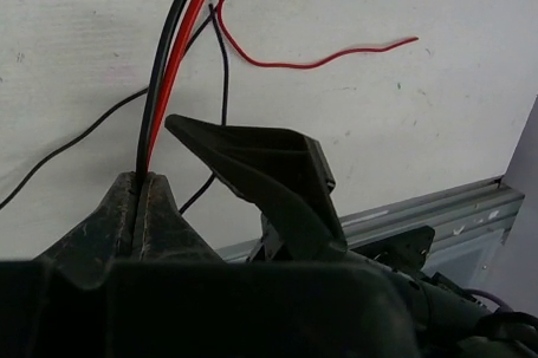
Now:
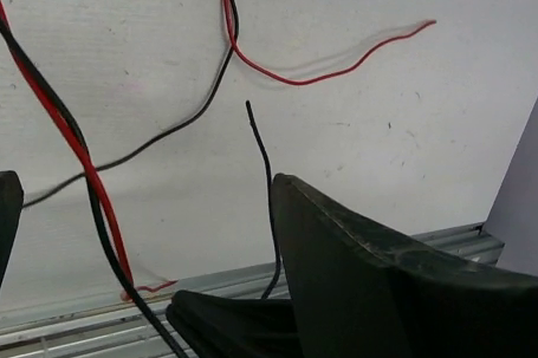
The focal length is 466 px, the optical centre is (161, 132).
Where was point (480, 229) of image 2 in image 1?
[499, 182]
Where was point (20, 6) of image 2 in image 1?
out of view
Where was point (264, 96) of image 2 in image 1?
[262, 70]
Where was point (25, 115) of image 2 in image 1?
[15, 107]
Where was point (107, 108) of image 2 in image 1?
[98, 92]
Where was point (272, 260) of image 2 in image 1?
hidden
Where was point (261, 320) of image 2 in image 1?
moved
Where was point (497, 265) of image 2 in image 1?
[517, 217]
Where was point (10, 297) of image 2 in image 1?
hidden
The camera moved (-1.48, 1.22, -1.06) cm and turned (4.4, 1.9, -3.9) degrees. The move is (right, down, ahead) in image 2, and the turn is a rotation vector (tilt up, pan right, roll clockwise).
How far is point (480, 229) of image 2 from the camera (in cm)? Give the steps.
Same point in image 1: (499, 182)
Lens distortion: too large to triangulate
Depth ≈ 68.9 cm
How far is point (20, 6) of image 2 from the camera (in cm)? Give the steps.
Same point in image 1: out of view, so can't triangulate
Depth ≈ 29.6 cm
